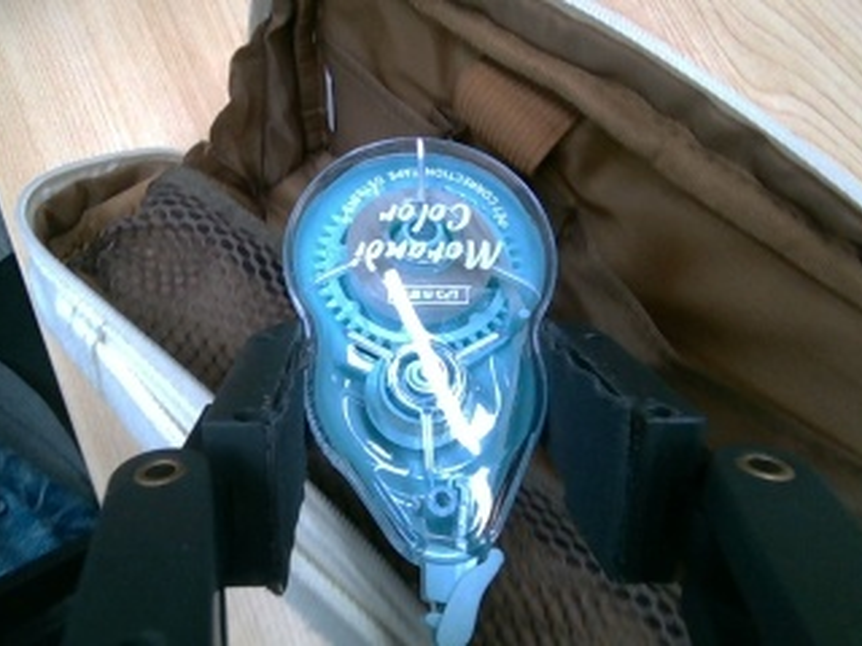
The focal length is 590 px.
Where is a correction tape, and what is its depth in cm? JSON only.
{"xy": [418, 259], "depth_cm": 9.1}
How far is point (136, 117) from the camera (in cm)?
23.5
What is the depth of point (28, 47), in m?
0.249
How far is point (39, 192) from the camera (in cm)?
13.8
